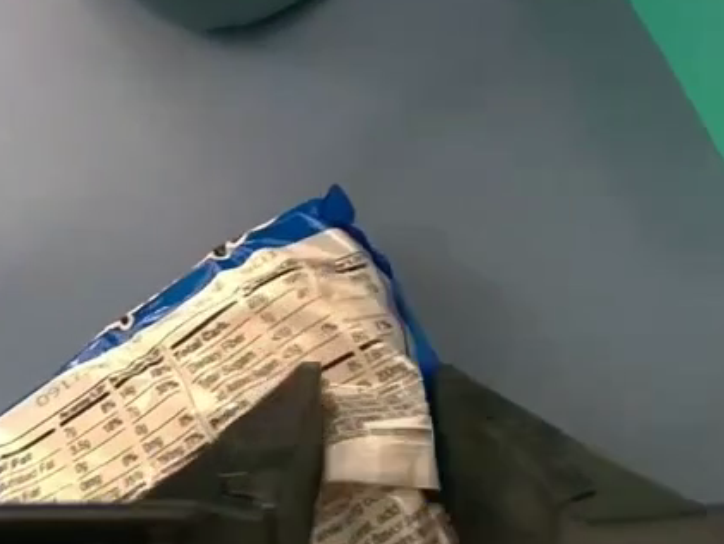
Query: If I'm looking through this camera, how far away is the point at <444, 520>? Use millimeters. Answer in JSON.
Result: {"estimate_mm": 88}
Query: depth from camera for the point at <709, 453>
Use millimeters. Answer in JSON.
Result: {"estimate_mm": 107}
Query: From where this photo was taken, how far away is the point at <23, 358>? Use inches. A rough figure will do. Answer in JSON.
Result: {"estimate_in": 6}
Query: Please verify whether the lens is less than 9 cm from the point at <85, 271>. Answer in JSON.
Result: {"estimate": false}
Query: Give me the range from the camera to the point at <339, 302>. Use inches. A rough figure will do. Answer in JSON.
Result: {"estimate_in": 4}
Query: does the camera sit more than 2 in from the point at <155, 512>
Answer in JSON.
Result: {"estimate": false}
